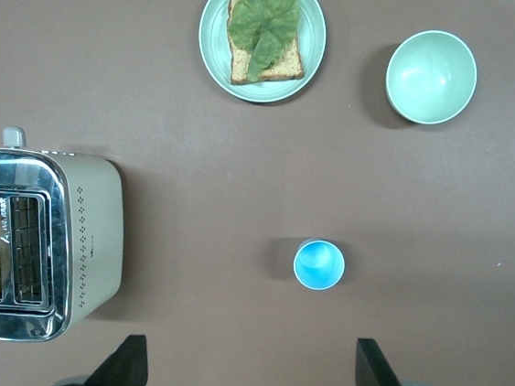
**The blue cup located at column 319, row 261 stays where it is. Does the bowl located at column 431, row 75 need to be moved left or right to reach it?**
left

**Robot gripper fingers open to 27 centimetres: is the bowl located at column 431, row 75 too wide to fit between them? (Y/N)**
N

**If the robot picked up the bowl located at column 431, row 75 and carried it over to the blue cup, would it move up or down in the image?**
down

